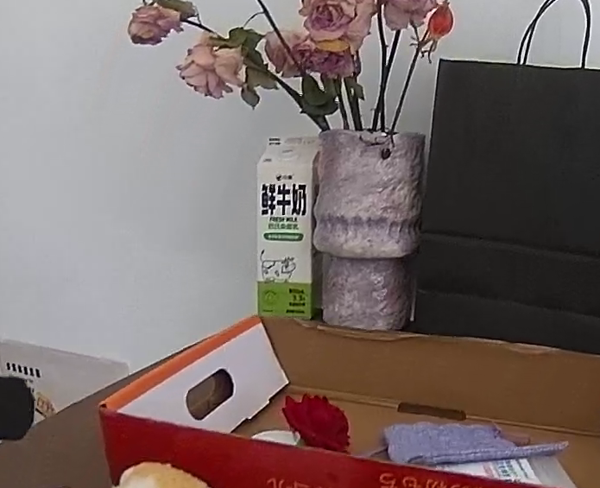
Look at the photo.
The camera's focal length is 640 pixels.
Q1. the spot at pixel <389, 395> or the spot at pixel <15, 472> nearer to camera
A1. The spot at pixel <15, 472>

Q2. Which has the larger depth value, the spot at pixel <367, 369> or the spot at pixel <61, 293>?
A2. The spot at pixel <61, 293>

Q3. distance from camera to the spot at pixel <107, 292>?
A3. Approx. 44.5 inches

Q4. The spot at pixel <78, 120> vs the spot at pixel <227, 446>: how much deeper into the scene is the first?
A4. Approx. 30.5 inches

